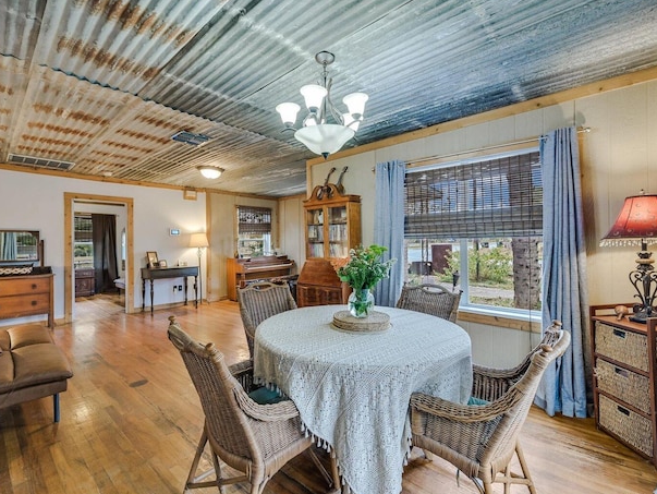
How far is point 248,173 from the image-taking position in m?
5.77

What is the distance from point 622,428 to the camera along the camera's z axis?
2.06m

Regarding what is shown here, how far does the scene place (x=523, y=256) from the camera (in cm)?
302

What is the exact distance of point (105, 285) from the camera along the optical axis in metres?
8.57

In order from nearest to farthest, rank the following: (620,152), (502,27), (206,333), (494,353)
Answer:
(502,27) < (620,152) < (494,353) < (206,333)

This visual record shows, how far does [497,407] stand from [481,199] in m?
2.30

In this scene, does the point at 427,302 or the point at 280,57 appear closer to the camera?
the point at 280,57

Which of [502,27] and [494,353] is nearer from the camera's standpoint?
[502,27]

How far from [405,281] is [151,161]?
13.6 ft

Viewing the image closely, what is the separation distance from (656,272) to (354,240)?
2.66 metres

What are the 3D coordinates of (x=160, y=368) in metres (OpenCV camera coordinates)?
(-1.81, 1.30, 3.42)

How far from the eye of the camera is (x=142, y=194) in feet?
20.7

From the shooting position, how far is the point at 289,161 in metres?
4.99

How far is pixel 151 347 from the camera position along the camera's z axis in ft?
13.5

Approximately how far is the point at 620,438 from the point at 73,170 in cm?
741

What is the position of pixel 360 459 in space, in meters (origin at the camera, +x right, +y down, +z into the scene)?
(0.14, 0.95, 1.42)

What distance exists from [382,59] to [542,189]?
173 cm

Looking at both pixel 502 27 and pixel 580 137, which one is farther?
pixel 580 137

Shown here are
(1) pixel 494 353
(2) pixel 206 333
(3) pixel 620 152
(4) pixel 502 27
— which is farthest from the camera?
(2) pixel 206 333

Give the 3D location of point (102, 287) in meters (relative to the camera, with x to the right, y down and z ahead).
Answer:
(-6.05, 1.08, 8.54)

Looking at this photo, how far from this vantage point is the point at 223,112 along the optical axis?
3.12 metres

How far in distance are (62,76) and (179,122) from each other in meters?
1.04

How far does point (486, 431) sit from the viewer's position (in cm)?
131
